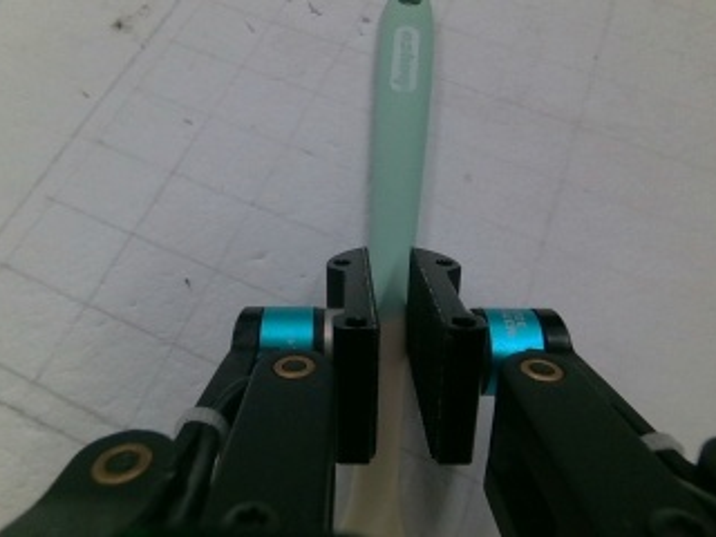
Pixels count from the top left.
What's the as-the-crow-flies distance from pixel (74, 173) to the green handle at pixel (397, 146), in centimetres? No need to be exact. The distance is about 9 cm.
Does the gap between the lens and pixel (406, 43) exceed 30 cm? Nope
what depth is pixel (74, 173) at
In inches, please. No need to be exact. About 5 in.
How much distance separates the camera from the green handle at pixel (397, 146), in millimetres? It's roughly 132 mm from the lens.
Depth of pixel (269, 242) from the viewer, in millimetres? About 120 mm from the camera.
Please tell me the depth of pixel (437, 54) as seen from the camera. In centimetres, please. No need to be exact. 15 cm from the camera.
